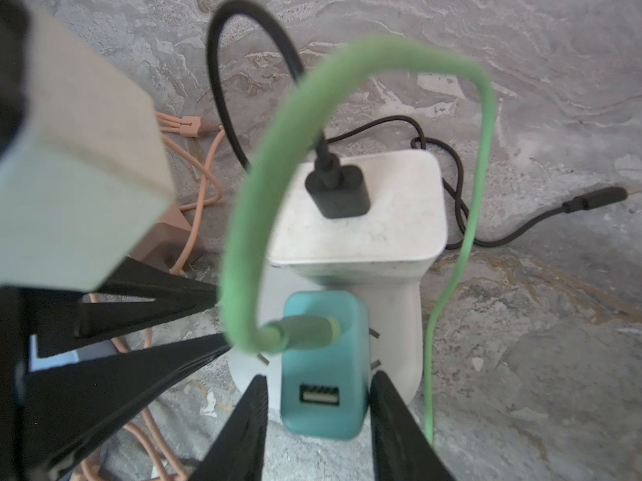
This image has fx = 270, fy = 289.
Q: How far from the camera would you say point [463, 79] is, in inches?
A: 6.9 inches
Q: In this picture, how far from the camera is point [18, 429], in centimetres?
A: 6.2 centimetres
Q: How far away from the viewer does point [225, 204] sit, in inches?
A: 7.8 inches
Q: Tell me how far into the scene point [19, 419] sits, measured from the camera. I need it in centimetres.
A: 6.2 centimetres
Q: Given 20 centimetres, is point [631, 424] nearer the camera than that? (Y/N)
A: Y
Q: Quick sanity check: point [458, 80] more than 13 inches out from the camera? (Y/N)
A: N
